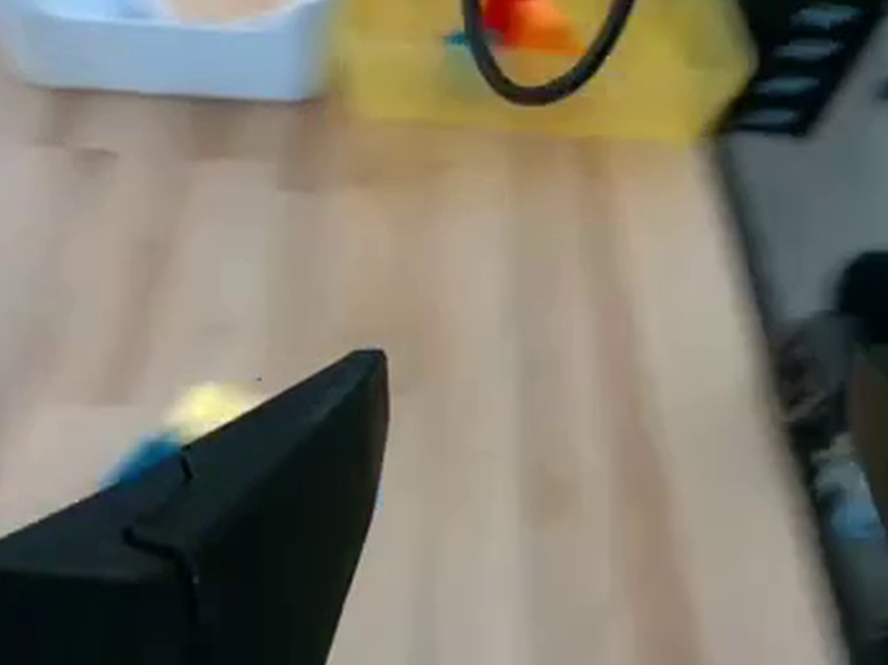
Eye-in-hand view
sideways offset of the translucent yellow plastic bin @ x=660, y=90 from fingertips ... right 6 cm
